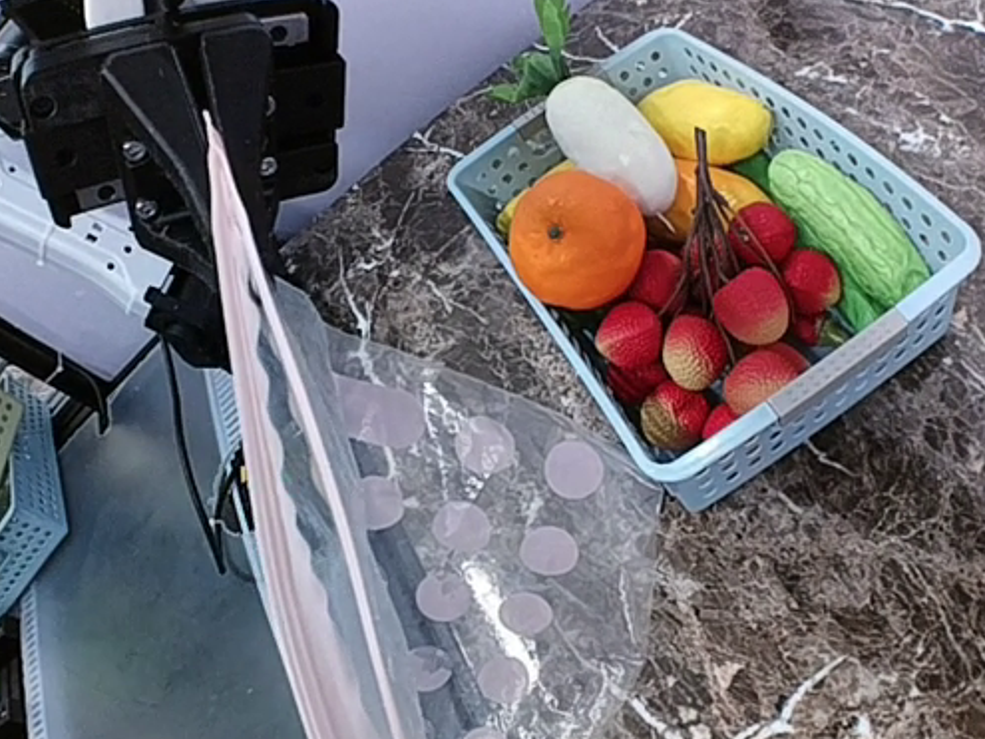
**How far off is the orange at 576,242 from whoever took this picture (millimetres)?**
approx. 319 millimetres

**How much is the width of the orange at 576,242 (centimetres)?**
approx. 6.8 centimetres

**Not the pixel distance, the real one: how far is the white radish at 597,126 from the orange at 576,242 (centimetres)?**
approx. 10.9 centimetres

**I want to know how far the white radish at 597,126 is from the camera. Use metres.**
approx. 0.369 metres

